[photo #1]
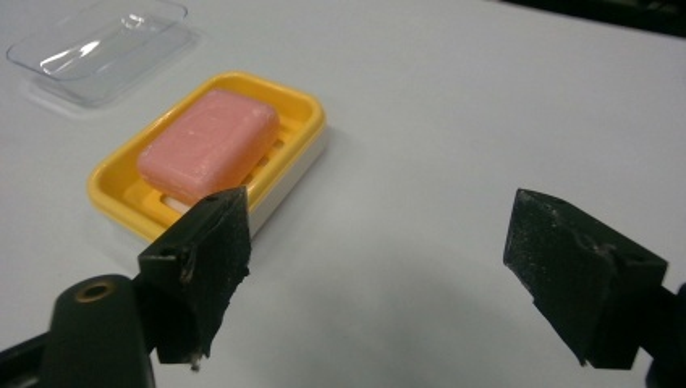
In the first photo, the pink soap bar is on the left.
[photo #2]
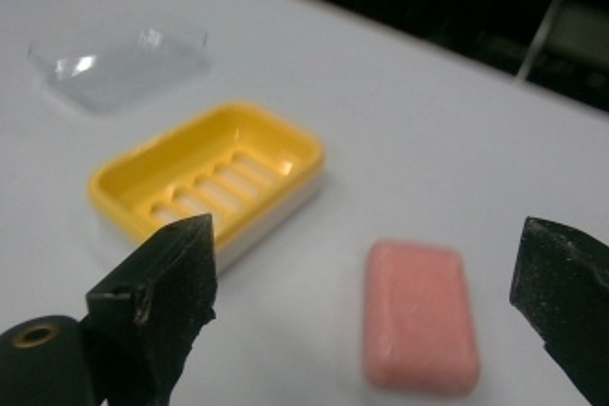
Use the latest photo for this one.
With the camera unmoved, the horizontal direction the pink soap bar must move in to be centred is left.
